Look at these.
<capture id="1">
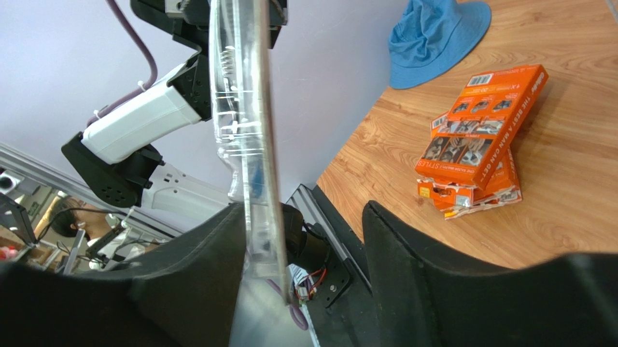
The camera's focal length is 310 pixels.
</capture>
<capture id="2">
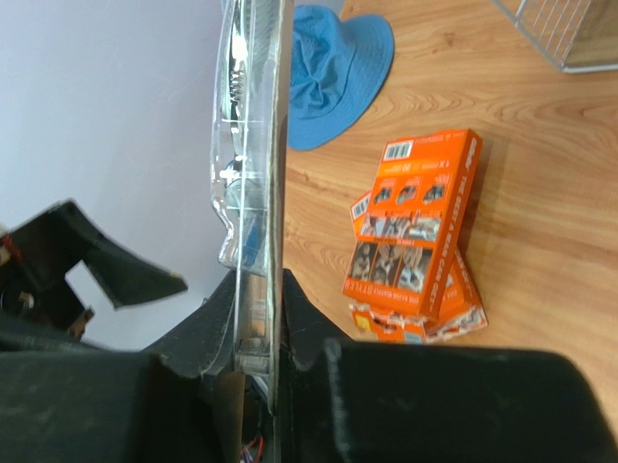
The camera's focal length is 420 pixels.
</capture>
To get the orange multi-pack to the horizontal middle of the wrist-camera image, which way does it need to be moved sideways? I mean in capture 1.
left
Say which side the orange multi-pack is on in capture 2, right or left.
right
